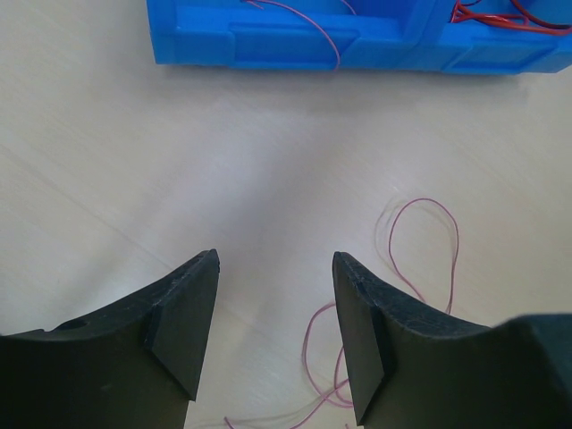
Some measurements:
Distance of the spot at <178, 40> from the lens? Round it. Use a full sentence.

From the viewpoint of this photo, the spot at <178, 40> is 18 cm away.

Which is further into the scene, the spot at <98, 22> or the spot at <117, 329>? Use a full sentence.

Comparing how far the spot at <98, 22> and the spot at <117, 329> are from the camera, the farther is the spot at <98, 22>.

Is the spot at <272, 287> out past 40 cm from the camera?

no

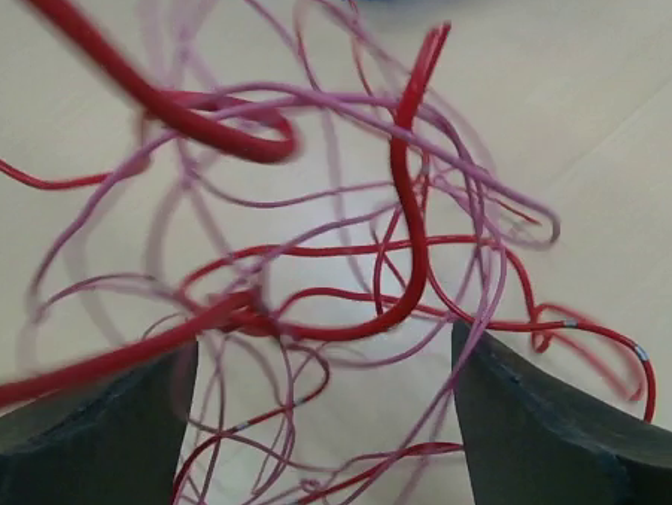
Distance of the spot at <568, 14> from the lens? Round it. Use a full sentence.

From the viewpoint of this photo, the spot at <568, 14> is 28 cm away.

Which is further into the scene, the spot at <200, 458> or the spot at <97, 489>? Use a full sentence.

Comparing how far the spot at <200, 458> and the spot at <97, 489> are from the camera, the farther is the spot at <200, 458>.

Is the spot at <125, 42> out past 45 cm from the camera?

no

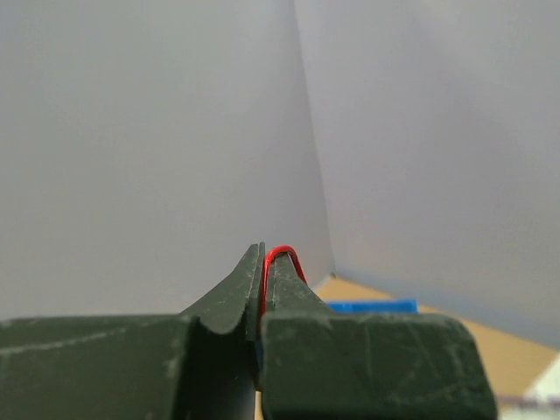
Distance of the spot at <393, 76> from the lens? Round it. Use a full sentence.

From the viewpoint of this photo, the spot at <393, 76> is 76 cm away.

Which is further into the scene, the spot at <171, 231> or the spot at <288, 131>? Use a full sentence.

Comparing how far the spot at <171, 231> and the spot at <288, 131> are from the camera, the farther is the spot at <288, 131>.

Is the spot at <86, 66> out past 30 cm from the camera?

yes

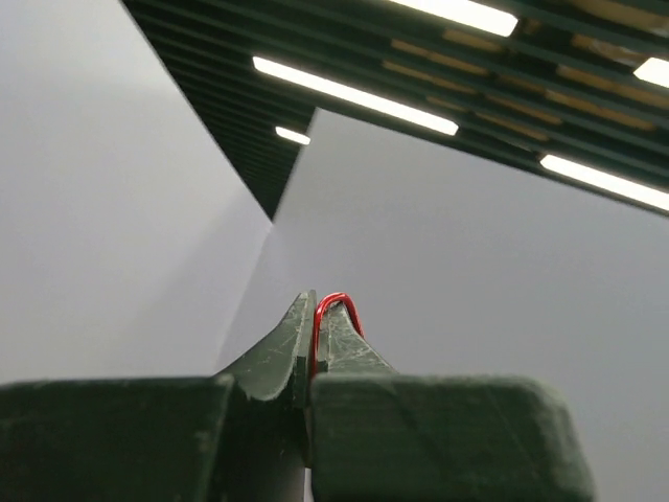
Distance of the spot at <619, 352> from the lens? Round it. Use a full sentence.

From the viewpoint of this photo, the spot at <619, 352> is 72 cm away.

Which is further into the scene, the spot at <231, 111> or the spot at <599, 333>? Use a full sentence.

Comparing how far the spot at <231, 111> and the spot at <599, 333> are from the camera, the farther is the spot at <231, 111>.

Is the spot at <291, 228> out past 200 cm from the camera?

no

